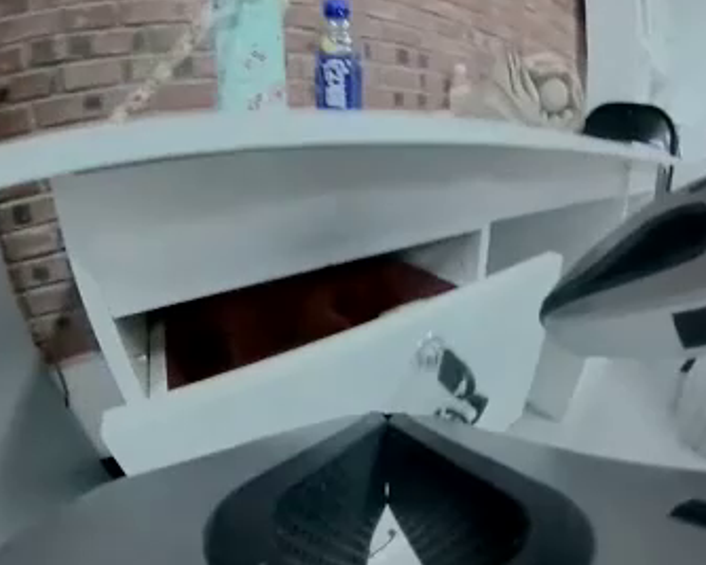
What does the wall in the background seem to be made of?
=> The wall seems to be made of bricks.
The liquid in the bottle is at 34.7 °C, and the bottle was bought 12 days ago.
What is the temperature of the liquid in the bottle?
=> 34.7 °C
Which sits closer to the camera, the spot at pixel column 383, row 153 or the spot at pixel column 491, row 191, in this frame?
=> spot at pixel column 383, row 153
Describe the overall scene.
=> A gripper is close to a white desk whose drawer is pulled partly open, showing a dark reddish-brown inside. A bottle, a pale hand-shaped ornament holding a ball and a light green patterned item are on the desktop. Behind the desk is a brick wall, with a dark chair back to the right.
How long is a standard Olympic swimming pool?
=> A standard Olympic swimming pool is 50 metres long.
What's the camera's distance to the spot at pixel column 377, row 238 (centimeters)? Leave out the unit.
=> 23.4
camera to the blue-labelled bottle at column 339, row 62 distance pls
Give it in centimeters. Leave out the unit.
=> 40.1
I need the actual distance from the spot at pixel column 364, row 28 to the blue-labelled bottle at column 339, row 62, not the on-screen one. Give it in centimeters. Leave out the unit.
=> 42.2
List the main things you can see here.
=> Desk, open drawer, bottle, hand-shaped ornament, chair, wall, gripper
